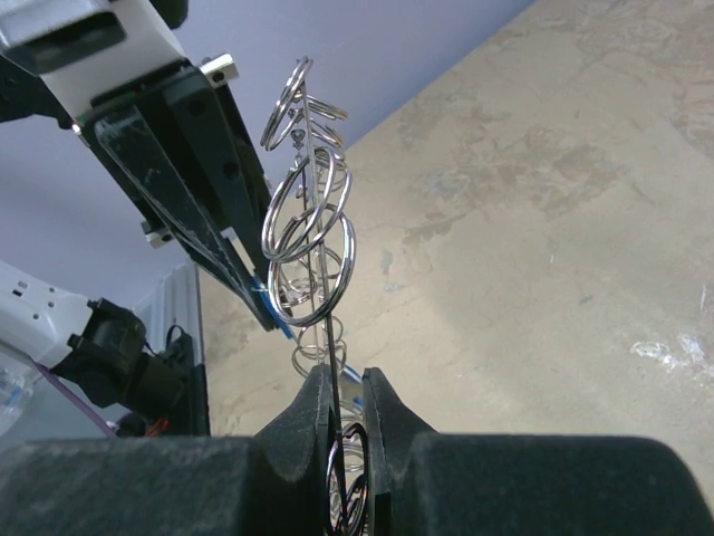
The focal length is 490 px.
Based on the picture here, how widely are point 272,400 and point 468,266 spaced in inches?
9.34

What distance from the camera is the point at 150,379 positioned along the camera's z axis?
536 millimetres

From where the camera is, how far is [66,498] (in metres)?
0.031

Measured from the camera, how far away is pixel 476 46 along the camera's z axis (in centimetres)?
75.7

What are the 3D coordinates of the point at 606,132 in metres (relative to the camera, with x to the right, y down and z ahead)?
(0.242, -0.132, 0.469)

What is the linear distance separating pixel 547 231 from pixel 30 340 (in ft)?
1.601

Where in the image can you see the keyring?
(330, 335)

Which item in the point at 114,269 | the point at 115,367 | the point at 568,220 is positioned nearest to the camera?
the point at 568,220

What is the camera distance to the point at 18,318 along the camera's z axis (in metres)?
0.441

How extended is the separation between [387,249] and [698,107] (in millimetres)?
317

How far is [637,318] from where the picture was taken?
0.338 metres

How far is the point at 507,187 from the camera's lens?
50.0cm

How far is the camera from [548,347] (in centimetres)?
36.2

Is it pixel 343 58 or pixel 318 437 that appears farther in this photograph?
pixel 343 58

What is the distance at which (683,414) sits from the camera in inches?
11.28

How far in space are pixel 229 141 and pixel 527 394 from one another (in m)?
0.266

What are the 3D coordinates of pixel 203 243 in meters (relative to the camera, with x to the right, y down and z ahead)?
(-0.075, -0.012, 0.238)

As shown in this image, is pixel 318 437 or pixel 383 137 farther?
pixel 383 137
